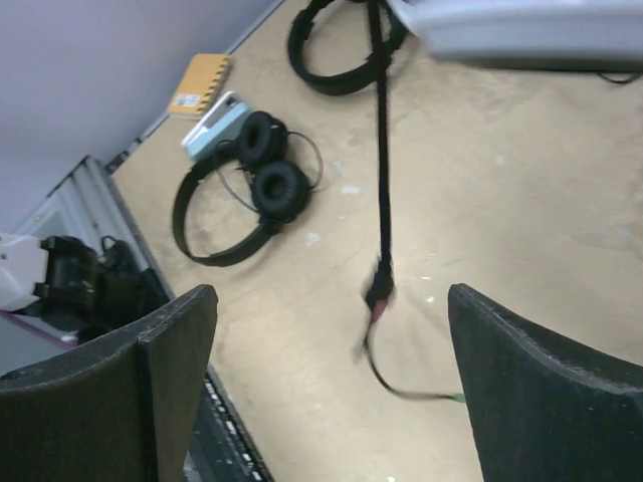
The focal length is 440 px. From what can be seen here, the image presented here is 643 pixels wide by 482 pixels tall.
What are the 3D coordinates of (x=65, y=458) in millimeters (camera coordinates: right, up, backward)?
(-40, -34, -67)

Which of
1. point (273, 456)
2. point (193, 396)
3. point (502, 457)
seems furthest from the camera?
point (273, 456)

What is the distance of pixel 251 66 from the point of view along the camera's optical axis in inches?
25.02

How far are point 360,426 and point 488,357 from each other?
329mm

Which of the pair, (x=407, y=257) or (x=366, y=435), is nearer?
(x=366, y=435)

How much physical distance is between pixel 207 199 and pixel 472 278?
35.5 cm

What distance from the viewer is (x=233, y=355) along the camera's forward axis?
1.600ft

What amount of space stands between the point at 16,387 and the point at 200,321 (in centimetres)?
6.7

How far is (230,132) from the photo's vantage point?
578mm

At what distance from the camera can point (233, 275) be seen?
1.719 feet

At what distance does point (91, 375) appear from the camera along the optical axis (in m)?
0.076

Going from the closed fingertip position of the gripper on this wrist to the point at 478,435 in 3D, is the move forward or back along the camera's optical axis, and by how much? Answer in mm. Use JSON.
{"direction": "back", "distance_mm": 32}

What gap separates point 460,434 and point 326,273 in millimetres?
204

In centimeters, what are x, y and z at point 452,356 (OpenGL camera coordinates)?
(11.9, -10.6, -39.1)

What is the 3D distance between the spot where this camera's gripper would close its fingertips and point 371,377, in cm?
29.3

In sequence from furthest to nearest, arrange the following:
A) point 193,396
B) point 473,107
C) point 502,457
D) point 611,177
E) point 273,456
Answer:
1. point 473,107
2. point 273,456
3. point 611,177
4. point 193,396
5. point 502,457

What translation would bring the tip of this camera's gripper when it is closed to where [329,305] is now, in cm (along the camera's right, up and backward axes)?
(0.4, -5.1, -31.0)

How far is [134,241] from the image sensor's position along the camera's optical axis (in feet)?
1.998

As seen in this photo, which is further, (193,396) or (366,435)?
(366,435)

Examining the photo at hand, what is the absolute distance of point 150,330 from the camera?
0.335ft

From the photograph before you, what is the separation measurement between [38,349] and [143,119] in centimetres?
38.2

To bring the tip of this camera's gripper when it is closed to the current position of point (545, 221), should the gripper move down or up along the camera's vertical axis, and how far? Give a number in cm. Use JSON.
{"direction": "up", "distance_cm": 3.6}

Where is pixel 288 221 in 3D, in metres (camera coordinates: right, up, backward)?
(-0.037, 0.022, -0.503)

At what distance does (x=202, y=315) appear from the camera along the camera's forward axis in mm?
134

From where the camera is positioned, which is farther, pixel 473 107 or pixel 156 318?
pixel 473 107

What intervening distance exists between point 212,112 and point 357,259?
0.296 m

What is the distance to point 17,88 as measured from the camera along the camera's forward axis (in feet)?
1.970
